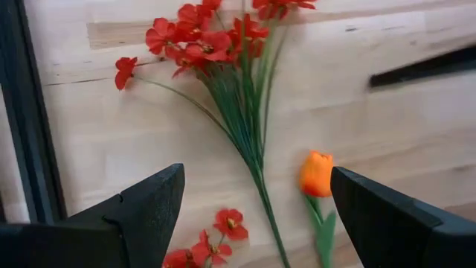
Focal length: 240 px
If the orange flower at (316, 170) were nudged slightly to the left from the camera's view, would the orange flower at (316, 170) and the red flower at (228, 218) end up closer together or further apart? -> closer together
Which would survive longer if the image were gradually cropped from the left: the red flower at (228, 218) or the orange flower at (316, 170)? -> the orange flower
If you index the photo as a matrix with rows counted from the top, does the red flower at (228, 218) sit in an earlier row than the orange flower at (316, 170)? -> no
